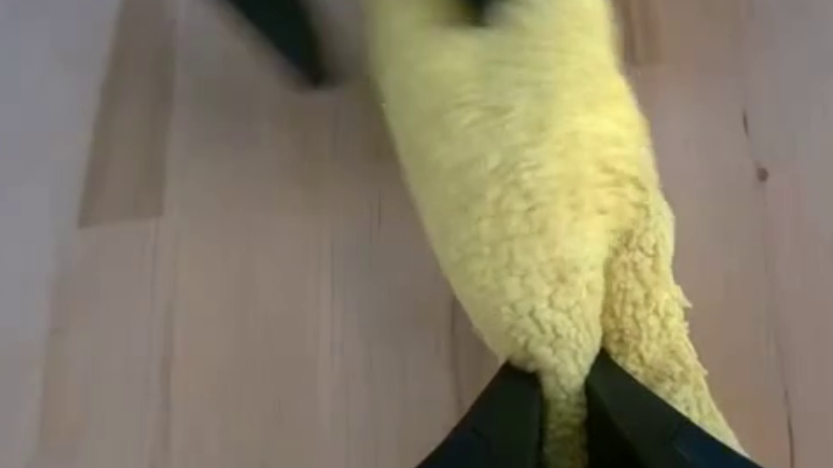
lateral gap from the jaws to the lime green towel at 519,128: left by 0.7 centimetres
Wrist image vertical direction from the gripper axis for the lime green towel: up
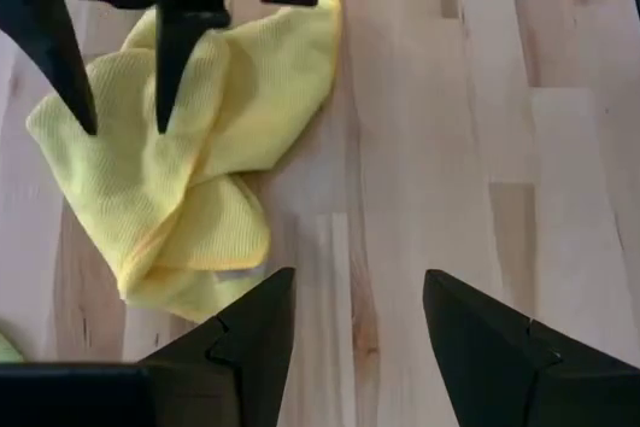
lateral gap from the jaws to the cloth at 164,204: left by 10.0 centimetres
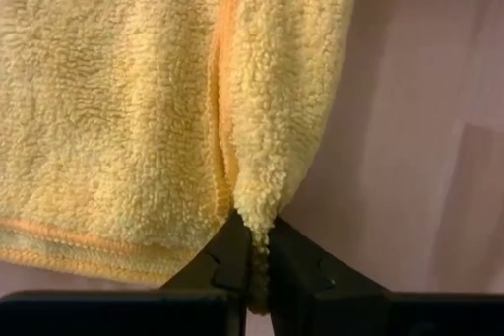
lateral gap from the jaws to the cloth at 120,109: left by 4.4 centimetres
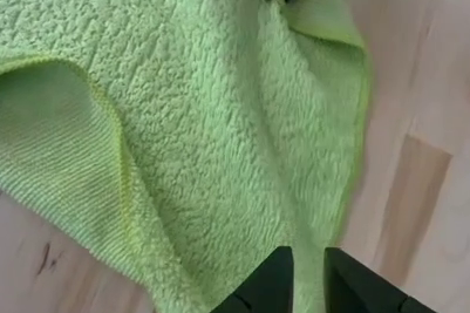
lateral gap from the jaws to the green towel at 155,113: left by 6.7 centimetres
